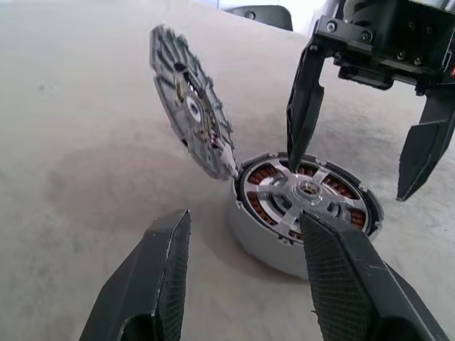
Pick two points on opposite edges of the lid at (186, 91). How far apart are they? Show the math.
Real size ≈ 8.1 cm
Edge pixels: (159, 25), (223, 179)
Size in pixels = √((223 − 159)² + (179 − 25)²) = 167 px
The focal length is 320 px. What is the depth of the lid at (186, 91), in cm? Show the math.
Depth = focal length × real size / size in pixels = 320 × 8.1 / 167 = 15.5 cm
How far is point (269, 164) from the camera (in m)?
0.20
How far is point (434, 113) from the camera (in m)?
0.18
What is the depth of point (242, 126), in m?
0.29
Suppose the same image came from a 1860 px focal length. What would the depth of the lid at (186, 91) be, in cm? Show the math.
Depth = focal length × real size / size in pixels = 1860 × 8.1 / 167 = 90.2 cm
